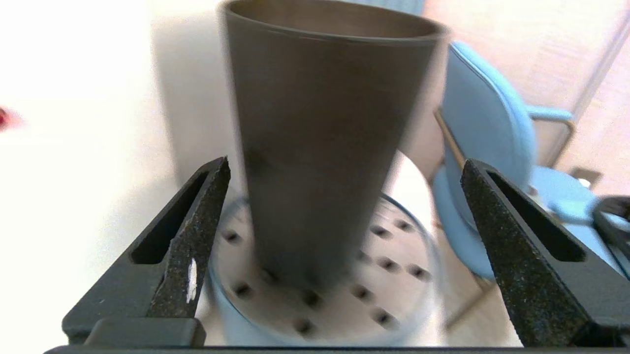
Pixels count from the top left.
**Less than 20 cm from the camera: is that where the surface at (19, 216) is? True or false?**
true

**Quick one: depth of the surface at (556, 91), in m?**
1.002 m

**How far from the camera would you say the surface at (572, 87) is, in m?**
0.989 m

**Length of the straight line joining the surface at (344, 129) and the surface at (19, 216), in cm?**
11.8 cm

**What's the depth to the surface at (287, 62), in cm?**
9.6 cm

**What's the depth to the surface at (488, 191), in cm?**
10.7 cm

